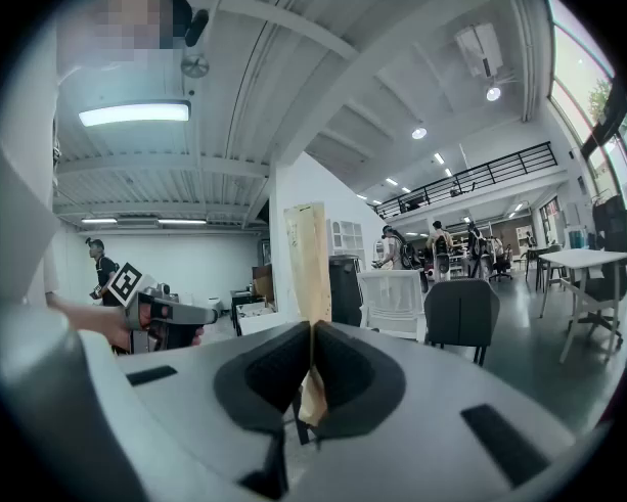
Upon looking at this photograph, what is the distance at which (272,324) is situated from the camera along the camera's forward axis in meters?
1.27

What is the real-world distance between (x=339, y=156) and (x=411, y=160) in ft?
8.57

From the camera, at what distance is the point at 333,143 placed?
4455 mm

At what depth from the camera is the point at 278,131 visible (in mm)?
1551

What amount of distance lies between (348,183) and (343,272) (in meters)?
5.63

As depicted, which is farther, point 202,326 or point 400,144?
point 400,144

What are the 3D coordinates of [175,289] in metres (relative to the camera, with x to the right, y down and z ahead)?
(-3.849, 1.110, 3.404)

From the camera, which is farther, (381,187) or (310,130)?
(381,187)

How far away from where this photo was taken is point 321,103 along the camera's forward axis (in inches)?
38.81

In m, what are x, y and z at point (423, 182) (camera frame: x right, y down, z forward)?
(4.123, -2.534, 4.748)

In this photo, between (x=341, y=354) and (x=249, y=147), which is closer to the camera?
(x=341, y=354)

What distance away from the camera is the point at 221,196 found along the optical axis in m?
2.84

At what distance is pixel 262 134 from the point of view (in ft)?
5.06

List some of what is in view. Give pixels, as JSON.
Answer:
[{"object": "packet", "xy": [305, 258]}]

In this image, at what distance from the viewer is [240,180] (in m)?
2.41

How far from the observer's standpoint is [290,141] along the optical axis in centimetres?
142.4

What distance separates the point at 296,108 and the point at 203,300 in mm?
4811

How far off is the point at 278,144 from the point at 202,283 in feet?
13.48
